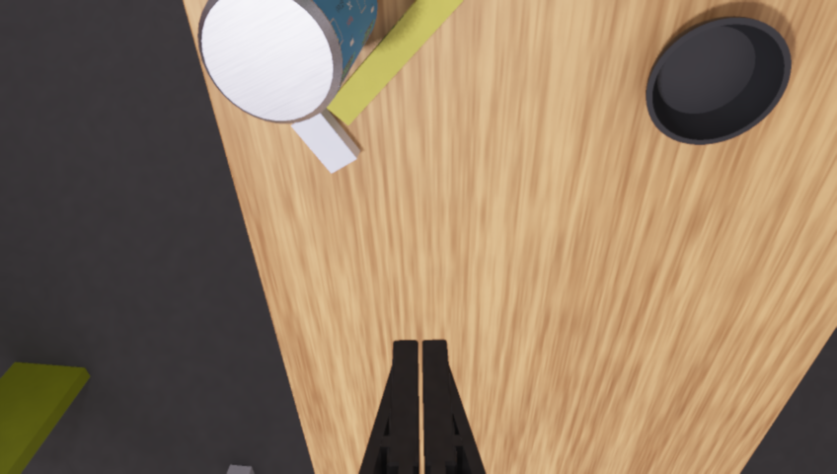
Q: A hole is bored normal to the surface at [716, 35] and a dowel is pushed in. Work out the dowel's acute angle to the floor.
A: 90°
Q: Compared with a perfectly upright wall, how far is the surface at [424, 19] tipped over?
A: 90°
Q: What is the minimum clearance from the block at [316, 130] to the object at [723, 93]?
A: 8.1 inches
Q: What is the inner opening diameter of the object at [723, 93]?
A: 2.9 inches
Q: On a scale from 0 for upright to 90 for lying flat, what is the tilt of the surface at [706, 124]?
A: 22°
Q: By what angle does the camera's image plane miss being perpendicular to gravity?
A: 39°
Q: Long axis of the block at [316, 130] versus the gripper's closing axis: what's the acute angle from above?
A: 57°
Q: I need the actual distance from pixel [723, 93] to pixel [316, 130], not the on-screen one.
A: 11.1 inches
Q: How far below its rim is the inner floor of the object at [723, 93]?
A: 0.9 inches
